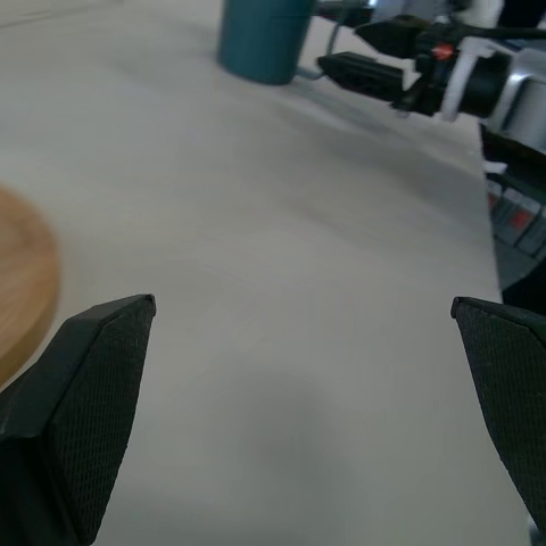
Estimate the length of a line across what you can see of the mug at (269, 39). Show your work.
Real size ≈ 7.2 cm
Opposite edges: (219, 34), (303, 44)
Size in the image = √((303 − 219)² + (44 − 34)²) = 85 px
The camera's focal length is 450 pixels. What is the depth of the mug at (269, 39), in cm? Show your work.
Distance = focal length × real size / size in the image = 450 × 7.2 / 85 = 38.1 cm
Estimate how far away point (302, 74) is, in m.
0.432
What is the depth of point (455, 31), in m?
0.324
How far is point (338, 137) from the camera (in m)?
0.348
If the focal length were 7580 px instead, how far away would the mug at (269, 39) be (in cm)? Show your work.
Distance = focal length × real size / size in the image = 7580 × 7.2 / 85 = 642.1 cm
